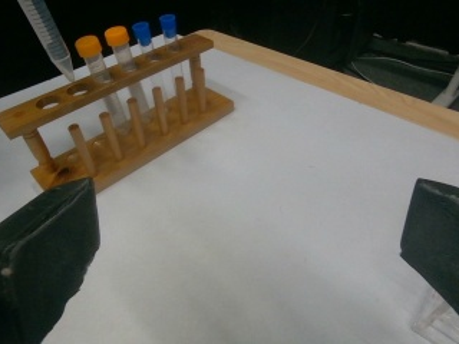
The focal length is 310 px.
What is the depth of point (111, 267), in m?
0.257
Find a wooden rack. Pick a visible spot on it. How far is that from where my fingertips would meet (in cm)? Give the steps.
Where the fingertips would meet: pixel (242, 189), depth ≈ 11.2 cm
Wooden rack: pixel (106, 156), depth ≈ 33.3 cm
Ahead = object depth - fingertip depth = 33.3 - 11.2 = 22.1 cm
Right of the fingertips ≈ -12.7 cm
Down from the fingertips ≈ -2.2 cm
Distance = √(ahead² + right² + down²) = √(22.1² + (-12.7)² + (-2.2)²) = 25.6 cm
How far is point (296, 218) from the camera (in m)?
0.285
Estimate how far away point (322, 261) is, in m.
0.254
